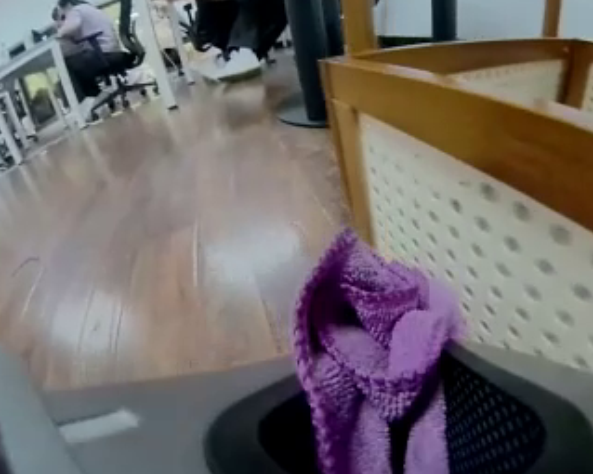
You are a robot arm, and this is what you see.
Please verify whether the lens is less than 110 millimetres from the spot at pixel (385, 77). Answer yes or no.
yes
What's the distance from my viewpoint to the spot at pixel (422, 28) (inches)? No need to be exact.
around 48 inches
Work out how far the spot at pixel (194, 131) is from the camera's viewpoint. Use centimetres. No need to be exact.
around 85 centimetres
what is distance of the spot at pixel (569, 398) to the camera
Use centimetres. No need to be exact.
around 4 centimetres
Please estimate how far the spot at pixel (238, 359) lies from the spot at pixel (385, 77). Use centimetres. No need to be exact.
around 24 centimetres
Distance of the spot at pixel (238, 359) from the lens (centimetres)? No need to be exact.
around 25 centimetres
